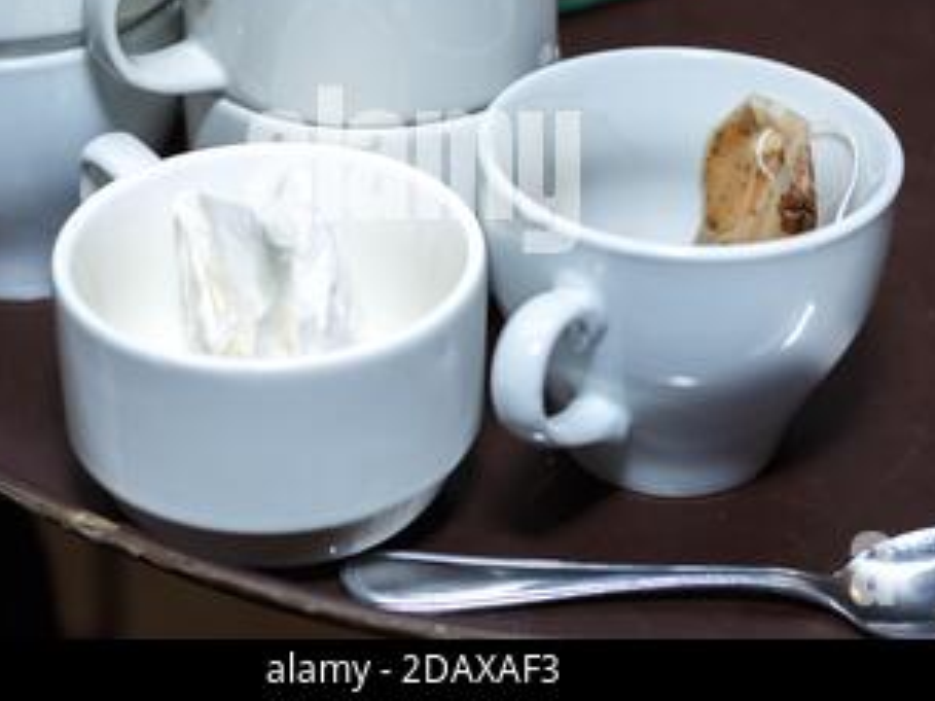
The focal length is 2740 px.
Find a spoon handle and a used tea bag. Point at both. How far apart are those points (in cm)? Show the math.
Spoon handle: at (547, 579), depth ≈ 53.1 cm
Used tea bag: at (757, 177), depth ≈ 56.7 cm
Gap in the image plane ≈ 9.0 cm
Depth gap = 56.7 − 53.1 = 3.6 cm
Total distance = √(gap in the image plane² + depth gap²) = √(9.0² + 3.6²) = 9.7 cm
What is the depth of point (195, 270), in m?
0.55
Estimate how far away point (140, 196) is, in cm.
56.0
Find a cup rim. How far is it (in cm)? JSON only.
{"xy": [270, 365], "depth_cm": 50.1}
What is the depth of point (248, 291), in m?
0.55
